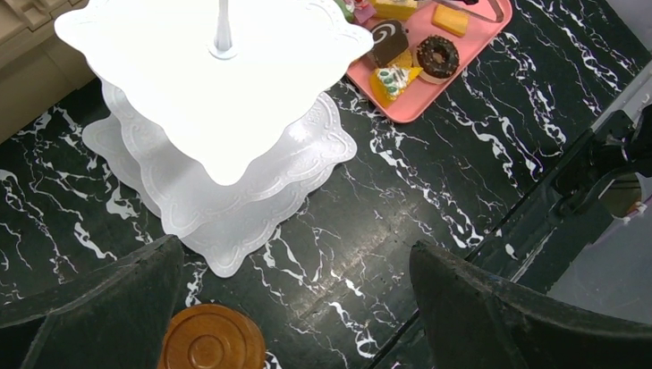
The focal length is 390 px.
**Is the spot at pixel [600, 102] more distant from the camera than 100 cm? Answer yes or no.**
no

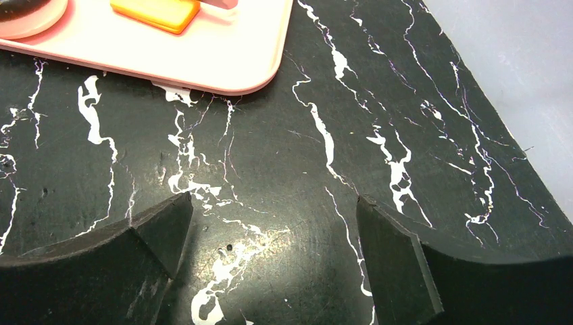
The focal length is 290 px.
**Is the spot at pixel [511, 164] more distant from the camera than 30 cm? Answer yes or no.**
no

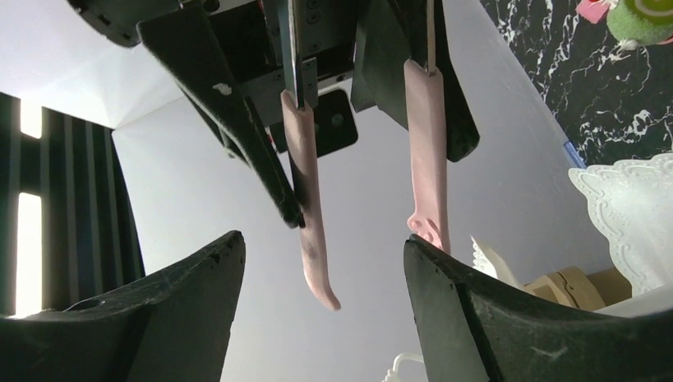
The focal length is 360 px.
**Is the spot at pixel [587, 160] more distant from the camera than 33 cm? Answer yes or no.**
yes

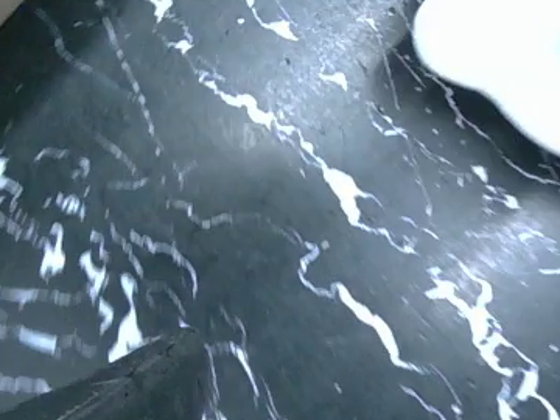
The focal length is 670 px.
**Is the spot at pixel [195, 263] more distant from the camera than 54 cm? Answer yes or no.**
no

